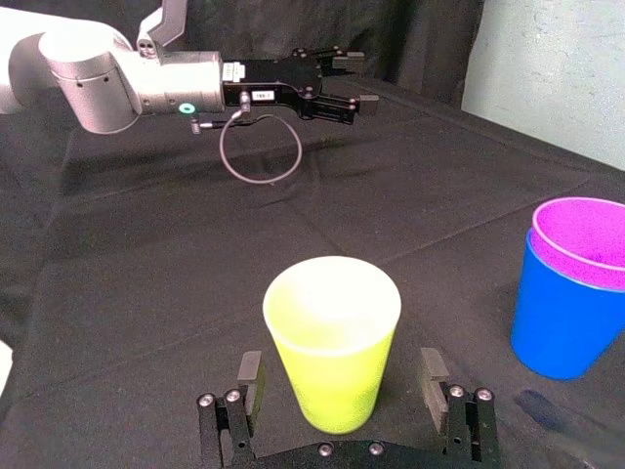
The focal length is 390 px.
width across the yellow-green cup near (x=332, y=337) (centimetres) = 5.6
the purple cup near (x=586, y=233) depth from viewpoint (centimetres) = 22.3
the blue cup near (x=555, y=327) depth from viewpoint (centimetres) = 20.4
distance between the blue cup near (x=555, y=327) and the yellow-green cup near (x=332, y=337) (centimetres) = 11.9
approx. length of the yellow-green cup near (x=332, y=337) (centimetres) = 8.7
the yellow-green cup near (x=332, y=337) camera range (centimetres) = 21.1
